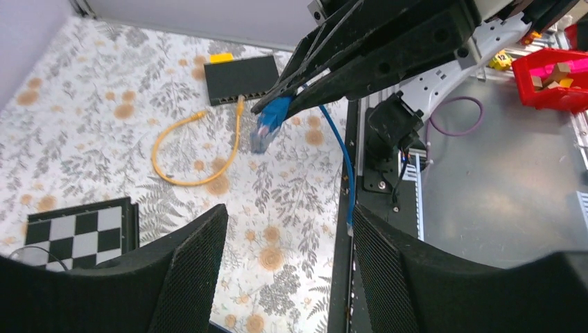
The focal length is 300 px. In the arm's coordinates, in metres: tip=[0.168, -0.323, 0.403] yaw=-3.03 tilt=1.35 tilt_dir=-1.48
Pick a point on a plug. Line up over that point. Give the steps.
Plug: pixel (267, 125)
Spot straight below the gripper: (276, 287)
Offset right in the picture ≈ -0.013 m
Offset up in the picture ≈ 0.036 m
Picture right, in the arm's axes = (cos(yaw), sin(yaw)) = (cos(-3.03), sin(-3.03)) = (-0.994, -0.111)
Picture up, in the arm's axes = (-sin(yaw), cos(yaw)) = (0.111, -0.994)
Move = offset right × picture right + offset up × picture up = -0.013 × (-0.994, -0.111) + 0.036 × (0.111, -0.994) = (0.017, -0.034) m
Target = tip + move = (0.168, -0.323) + (0.017, -0.034) = (0.185, -0.357) m
Length of the move = √(0.017² + (-0.034)²) = 0.038 m
Already lined up (within 0.02 m)? 0.038 ≥ 0.02, so no
